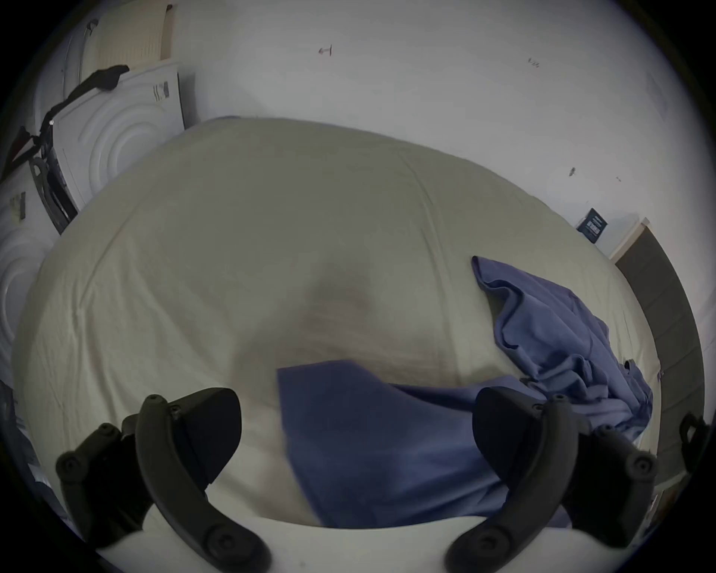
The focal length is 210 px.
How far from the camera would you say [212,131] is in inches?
14.70

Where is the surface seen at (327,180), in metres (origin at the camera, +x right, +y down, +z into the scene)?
(-0.043, -0.151, 0.273)

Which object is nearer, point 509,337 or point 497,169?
point 509,337

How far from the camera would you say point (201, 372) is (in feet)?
0.39

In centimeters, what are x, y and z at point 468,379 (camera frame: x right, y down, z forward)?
(9.2, 7.7, 15.2)

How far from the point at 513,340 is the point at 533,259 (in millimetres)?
196

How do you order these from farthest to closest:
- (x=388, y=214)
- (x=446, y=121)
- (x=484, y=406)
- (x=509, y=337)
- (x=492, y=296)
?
(x=446, y=121) → (x=388, y=214) → (x=492, y=296) → (x=509, y=337) → (x=484, y=406)

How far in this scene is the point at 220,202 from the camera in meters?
0.22

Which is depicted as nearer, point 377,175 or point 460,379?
point 460,379

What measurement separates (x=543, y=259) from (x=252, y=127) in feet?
2.32

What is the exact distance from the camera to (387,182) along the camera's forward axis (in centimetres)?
29.9

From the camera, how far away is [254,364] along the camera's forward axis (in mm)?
133

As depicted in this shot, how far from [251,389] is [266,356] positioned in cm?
2.7

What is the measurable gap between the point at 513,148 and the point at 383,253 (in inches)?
29.18

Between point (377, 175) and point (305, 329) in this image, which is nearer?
point (305, 329)

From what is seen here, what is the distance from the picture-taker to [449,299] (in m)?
0.19

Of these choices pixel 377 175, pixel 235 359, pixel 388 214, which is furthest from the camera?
pixel 377 175

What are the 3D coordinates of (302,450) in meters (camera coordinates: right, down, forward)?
(-0.036, 0.104, 0.107)

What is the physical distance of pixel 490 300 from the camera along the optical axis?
0.20m

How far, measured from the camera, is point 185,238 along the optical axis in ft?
0.59

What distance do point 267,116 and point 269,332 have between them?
2.413 ft

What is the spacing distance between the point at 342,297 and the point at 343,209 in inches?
4.70

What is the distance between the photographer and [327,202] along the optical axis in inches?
9.57
